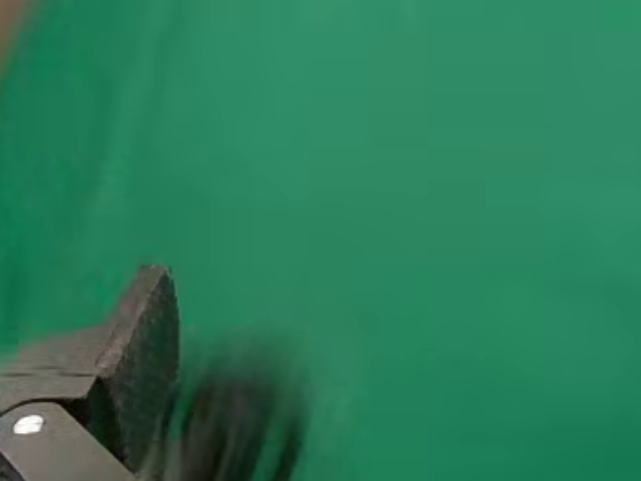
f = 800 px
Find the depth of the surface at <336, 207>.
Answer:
32.8 cm
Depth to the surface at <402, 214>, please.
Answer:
32.2 cm
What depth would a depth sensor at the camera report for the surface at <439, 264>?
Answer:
31.5 cm
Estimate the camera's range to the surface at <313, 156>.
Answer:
33.3 cm
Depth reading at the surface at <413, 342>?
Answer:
31.3 cm
